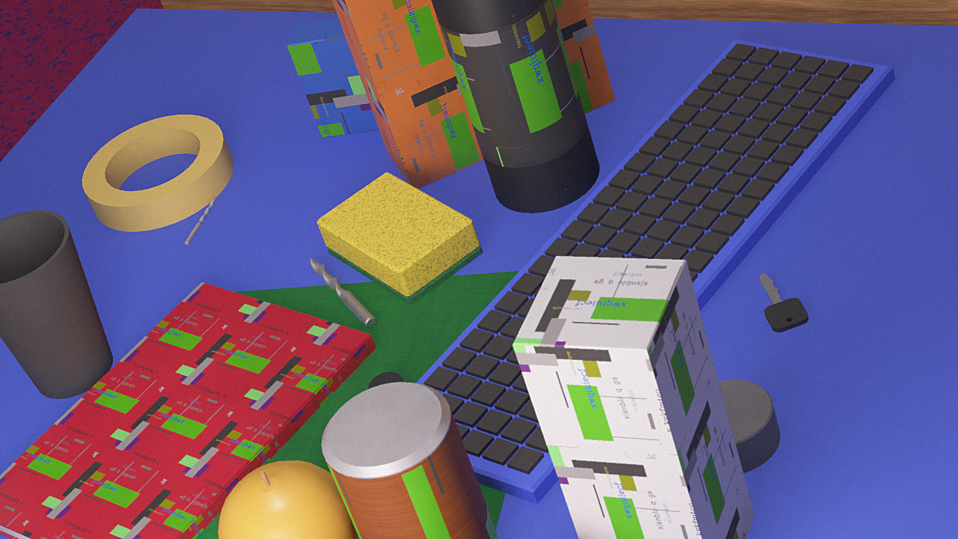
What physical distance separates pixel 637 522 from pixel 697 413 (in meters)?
0.070

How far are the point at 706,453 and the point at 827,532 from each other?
102 millimetres

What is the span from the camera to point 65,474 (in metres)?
1.364

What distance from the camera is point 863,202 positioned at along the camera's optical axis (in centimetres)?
138.2

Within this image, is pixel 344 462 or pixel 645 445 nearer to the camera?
pixel 645 445

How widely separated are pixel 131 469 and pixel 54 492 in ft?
0.170

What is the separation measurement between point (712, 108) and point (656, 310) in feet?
1.472

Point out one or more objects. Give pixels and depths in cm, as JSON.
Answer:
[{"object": "sponge", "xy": [400, 237], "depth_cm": 143.5}, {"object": "box", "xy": [632, 402], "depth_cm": 106.3}]

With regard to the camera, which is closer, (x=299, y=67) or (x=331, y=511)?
(x=331, y=511)

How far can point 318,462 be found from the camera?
4.354 ft

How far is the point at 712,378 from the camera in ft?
3.681

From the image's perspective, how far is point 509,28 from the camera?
1.375 meters

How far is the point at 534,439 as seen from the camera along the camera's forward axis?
1.265m

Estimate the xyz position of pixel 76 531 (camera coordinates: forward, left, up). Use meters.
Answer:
(1.319, 0.249, -0.162)

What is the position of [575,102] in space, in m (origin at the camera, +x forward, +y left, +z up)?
(1.440, -0.066, 0.113)

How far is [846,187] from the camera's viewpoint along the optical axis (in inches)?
55.05

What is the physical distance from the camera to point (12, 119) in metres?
3.553

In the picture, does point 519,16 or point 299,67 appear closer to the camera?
point 519,16
